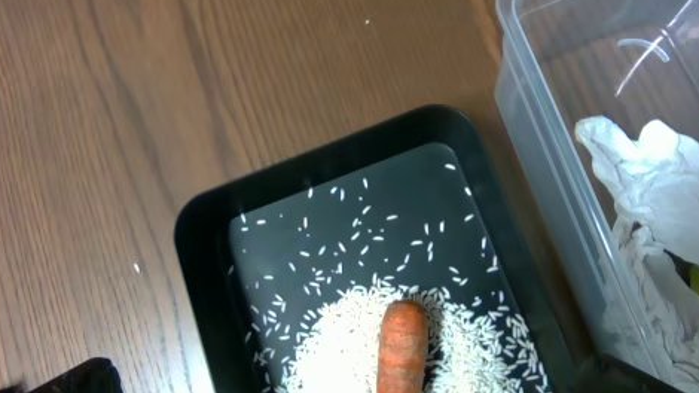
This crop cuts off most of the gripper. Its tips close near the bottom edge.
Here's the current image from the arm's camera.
**Question:** Lateral offset, tool tip to the black tray at 237,250 in cm? Reply in plain English.
**Answer:** Around 7.0 centimeters to the left.

**Question:** How far are the fingers' ends from the carrot at 405,337 in cm? Reply in plain English.
**Answer:** 17.8 centimeters away.

**Question:** Given the gripper's current pointing direction, how far ahead of the fingertips is the black tray at 237,250 in cm? Reply in plain English.
**Answer:** Looks like 20.4 centimeters.

